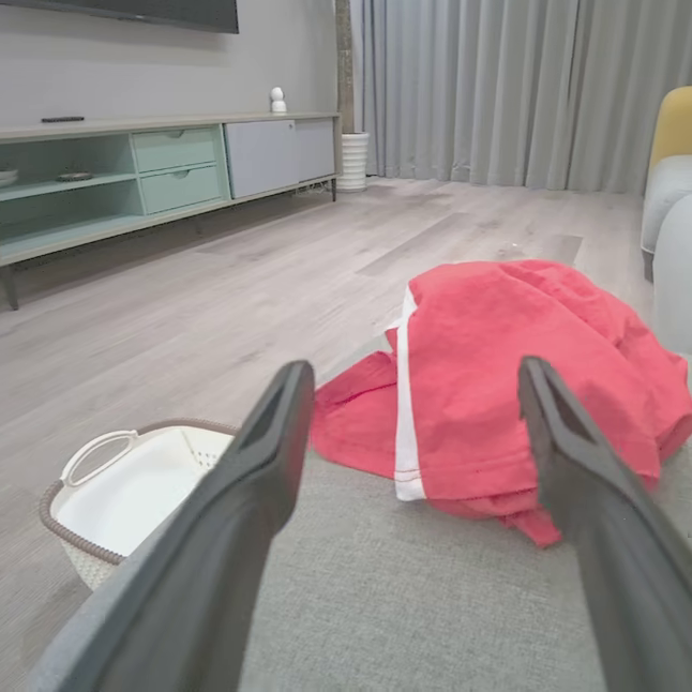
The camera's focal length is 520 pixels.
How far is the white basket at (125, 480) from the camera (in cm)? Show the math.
Actual span ~ 23.4 cm
Endpoints: (62, 545), (186, 419)
Apparent span = sqrt((186 - 62)**2 + (545 - 419)**2) = 177 px
Depth = focal length * actual span / apparent span = 520 * 23.4 / 177 = 68.7 cm
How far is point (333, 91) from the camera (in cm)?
360.5
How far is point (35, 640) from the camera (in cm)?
61.4
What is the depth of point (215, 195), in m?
2.227
